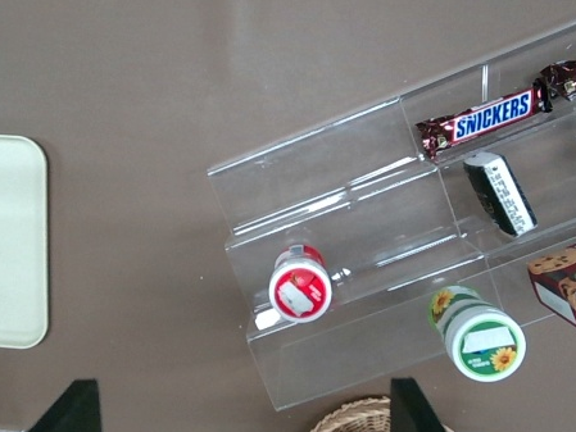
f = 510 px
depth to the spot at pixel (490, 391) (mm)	606
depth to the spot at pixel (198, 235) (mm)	588
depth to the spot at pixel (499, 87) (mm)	551
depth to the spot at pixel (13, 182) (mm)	589
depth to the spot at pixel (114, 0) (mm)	553
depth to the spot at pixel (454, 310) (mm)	372
